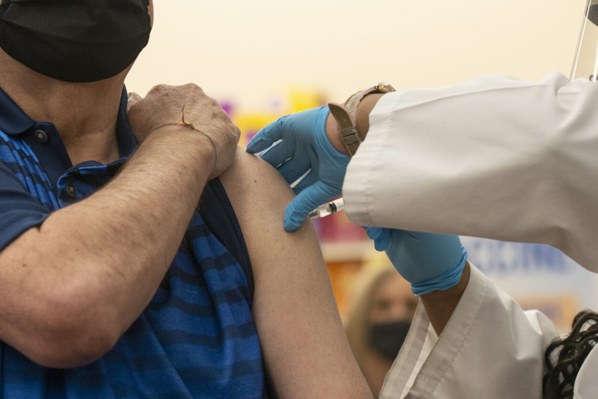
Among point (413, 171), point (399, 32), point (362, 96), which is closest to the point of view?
point (413, 171)

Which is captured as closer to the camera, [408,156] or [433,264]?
[408,156]

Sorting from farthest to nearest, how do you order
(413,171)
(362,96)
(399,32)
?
(399,32), (362,96), (413,171)

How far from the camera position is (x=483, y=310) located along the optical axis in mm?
1732

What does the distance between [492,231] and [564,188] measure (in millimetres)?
104

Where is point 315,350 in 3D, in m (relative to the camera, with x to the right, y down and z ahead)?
(0.02, 0.23, 1.41)

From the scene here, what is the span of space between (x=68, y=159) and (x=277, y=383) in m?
0.46

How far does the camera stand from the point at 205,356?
131cm

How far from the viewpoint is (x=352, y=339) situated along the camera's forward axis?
11.1 ft

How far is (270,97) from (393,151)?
3.26 metres

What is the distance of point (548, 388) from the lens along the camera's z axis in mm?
1722

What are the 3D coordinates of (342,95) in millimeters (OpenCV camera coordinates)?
(235, -565, 5125)

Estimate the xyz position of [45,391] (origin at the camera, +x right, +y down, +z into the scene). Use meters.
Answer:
(-0.32, 0.24, 1.18)

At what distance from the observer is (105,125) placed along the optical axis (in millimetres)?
1493

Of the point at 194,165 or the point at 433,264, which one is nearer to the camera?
the point at 194,165

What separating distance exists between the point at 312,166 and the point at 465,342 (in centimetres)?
44

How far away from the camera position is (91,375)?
1209 mm

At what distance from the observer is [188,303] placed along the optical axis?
1333 mm

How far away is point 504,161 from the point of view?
1.19m

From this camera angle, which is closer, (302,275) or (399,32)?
(302,275)

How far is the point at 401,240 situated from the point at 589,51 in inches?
17.5

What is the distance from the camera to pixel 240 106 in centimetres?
463

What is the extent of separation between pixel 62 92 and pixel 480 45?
3.80 meters
